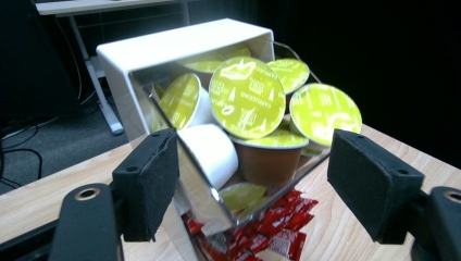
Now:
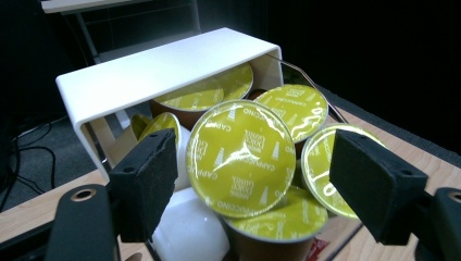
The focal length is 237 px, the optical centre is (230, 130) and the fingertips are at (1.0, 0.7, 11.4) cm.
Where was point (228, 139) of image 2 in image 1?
[238, 83]
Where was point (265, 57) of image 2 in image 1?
[260, 39]
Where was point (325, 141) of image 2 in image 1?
[307, 94]
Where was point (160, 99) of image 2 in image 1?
[183, 62]
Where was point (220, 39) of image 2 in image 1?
[222, 26]
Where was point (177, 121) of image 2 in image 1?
[197, 77]
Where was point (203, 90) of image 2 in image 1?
[213, 60]
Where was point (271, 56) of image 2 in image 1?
[265, 38]
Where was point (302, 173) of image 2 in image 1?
[291, 119]
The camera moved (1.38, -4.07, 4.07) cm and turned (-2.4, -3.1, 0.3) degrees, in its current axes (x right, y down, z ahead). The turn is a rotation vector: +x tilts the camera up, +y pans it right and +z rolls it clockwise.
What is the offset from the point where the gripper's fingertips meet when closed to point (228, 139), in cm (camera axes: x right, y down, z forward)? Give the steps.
Match in image 1: (238, 83)
Lens distortion: small
Without the rotation = (238, 83) rotated by (2.4, 3.1, -0.3) degrees = (251, 72)
Parallax in y = 72 - 139 = -67 px
Pixels from centre = 72 - 130 = -58 px
Depth = (focal length * move down - pixels from centre * move ahead) / parallax = (237 * (-4.07) - (-58) * 4.07) / (-67) = (-964.59 - (-236.06)) / (-67) = -728.53 / (-67) = 10.9 cm
Right of the camera = (x - centre x) * depth / focal length = (228 - 230) * 10.9 / 237 = -0.1 cm
Down from the camera = (y - centre y) * depth / focal length = (139 - 130) * 10.9 / 237 = 0.4 cm
Offset = (right, down, depth) - fingertips = (-0.1, 0.4, 10.9) - (1.0, 0.7, 11.4) = (-1.1, -0.3, -0.5) cm
Between the fingers? yes
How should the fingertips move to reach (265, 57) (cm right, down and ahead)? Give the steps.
Match in image 1: (260, 39)
Lens distortion: small
Without the rotation = (260, 39) rotated by (2.4, 3.1, -0.3) degrees = (273, 26)
Parallax in y = 26 - 57 = -31 px
Pixels from centre = 26 - 130 = -104 px
Depth = (focal length * move down - pixels from centre * move ahead) / parallax = (237 * (-4.07) - (-104) * 4.07) / (-31) = (-964.59 - (-423.28)) / (-31) = -541.31 / (-31) = 17.5 cm
Right of the camera = (x - centre x) * depth / focal length = (265 - 230) * 17.5 / 237 = 2.6 cm
Down from the camera = (y - centre y) * depth / focal length = (57 - 130) * 17.5 / 237 = -5.4 cm
Offset = (right, down, depth) - fingertips = (2.6, -5.4, 17.5) - (1.0, 0.7, 11.4) = (1.6, -6.1, 6.1) cm
Between the fingers? no
